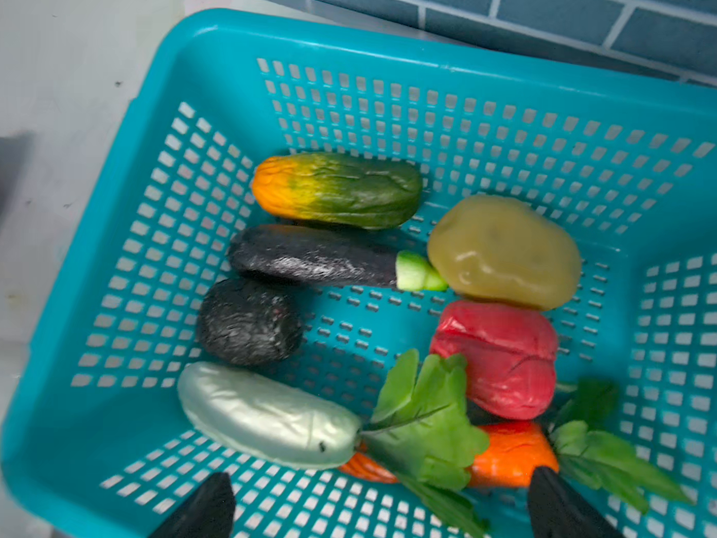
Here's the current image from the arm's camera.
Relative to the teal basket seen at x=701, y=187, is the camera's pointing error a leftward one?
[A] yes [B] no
[A]

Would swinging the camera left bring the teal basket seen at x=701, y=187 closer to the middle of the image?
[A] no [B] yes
[A]

